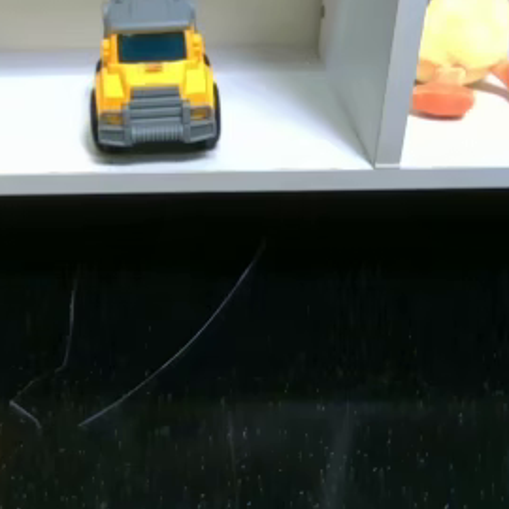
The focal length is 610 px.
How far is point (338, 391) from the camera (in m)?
0.302
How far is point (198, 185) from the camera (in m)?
0.299
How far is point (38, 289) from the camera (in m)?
0.377
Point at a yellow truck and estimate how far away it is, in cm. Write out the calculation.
Pixel: (157, 108)
Opposite edges: (96, 66), (207, 62)
Apparent span = sqrt((207 - 96)^2 + (66 - 62)^2) = 111 px
True span: about 5.3 cm
Depth = focal length * true span / apparent span = 610 * 5.3 / 111 = 29.1 cm
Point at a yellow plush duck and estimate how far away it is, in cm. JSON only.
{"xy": [472, 19], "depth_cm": 33.4}
